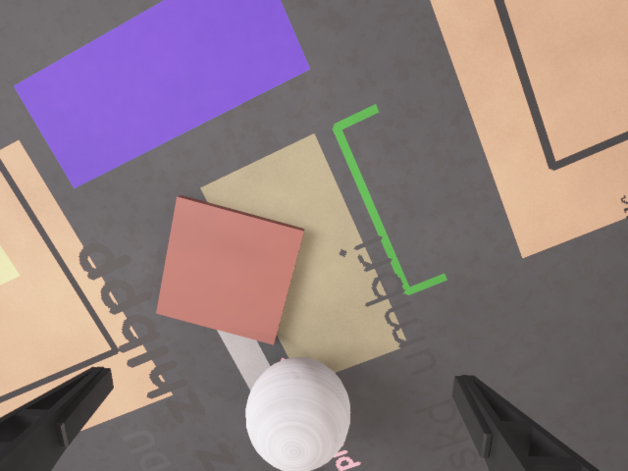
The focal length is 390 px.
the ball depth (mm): 131
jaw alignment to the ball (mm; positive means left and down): [-3, 29]
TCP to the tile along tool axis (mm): 56
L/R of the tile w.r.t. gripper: left
